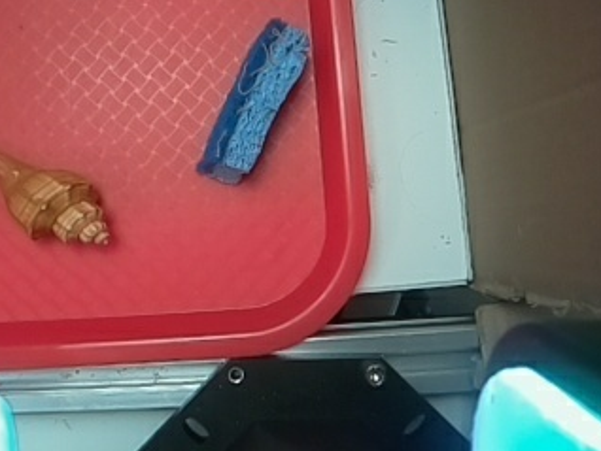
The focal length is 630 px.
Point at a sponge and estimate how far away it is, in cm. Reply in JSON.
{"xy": [257, 97], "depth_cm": 29.7}
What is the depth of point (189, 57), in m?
0.311
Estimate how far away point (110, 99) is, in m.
0.308
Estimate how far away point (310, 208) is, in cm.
30.5
